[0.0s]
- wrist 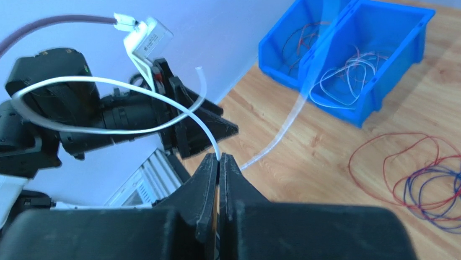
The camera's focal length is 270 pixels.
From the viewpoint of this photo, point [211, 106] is 15.7 inches away.
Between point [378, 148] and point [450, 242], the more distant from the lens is point [378, 148].
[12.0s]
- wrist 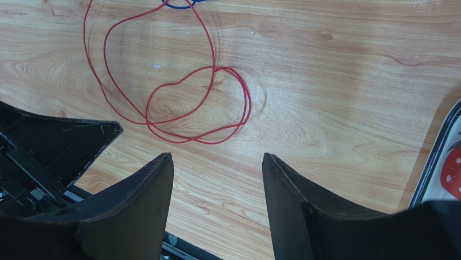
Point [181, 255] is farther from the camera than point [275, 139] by 4.3 inches.
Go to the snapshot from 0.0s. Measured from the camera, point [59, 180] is 29.0 inches away.
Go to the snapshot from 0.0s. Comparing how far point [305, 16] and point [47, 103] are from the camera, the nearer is point [47, 103].
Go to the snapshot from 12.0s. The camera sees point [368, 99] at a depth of 8.6 inches.
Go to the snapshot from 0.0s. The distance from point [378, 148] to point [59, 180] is 31.8 inches.
